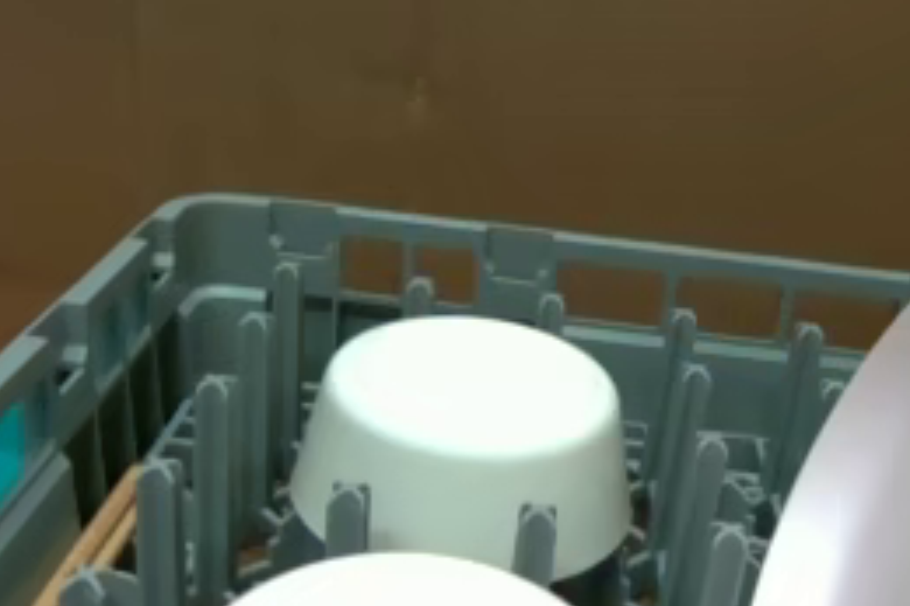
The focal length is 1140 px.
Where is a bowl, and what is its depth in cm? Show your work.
Pixel: (467, 408)
Edge pixels: (312, 415), (623, 463)
Size in pixels = √((623 − 312)² + (463 − 415)²) = 315 px
Actual size ≈ 10.1 cm
Distance = focal length × actual size ÷ size in pixels = 1140 × 10.1 ÷ 315 = 36.6 cm
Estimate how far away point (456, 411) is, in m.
0.354
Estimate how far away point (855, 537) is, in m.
0.328
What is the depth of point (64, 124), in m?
0.605
